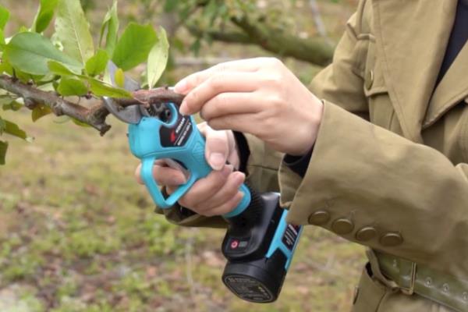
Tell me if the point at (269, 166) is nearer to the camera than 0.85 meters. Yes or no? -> no
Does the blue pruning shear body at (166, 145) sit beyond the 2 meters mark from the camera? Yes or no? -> no
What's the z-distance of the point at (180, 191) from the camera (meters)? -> 1.361 meters
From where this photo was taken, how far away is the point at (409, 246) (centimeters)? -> 124.2 centimeters
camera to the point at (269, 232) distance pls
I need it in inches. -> 57.0 inches
